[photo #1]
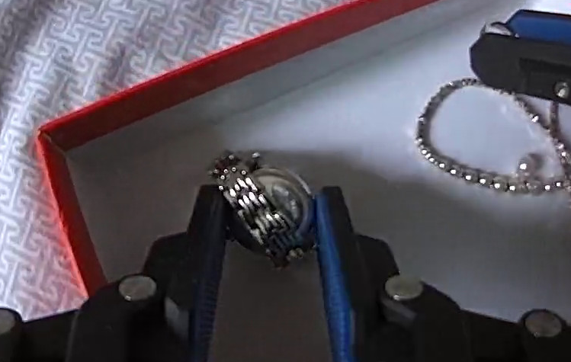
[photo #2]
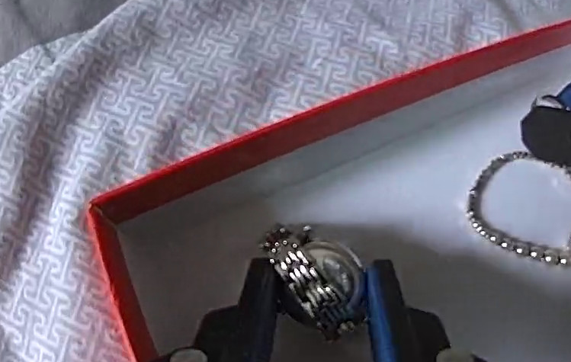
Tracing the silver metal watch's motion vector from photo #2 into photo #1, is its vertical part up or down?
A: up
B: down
A

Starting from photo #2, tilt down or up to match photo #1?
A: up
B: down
B

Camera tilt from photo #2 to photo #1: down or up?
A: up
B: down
B

